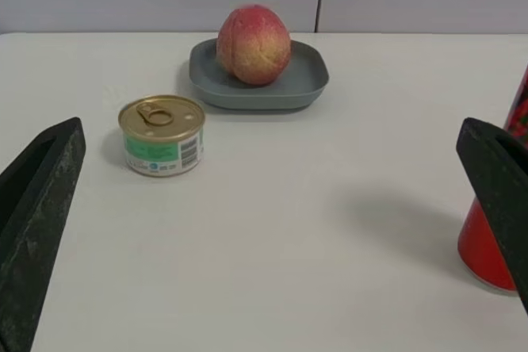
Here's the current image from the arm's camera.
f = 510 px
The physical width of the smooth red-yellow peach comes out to three inches.
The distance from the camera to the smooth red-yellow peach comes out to nineteen inches.
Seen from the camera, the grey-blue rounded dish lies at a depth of twenty inches.
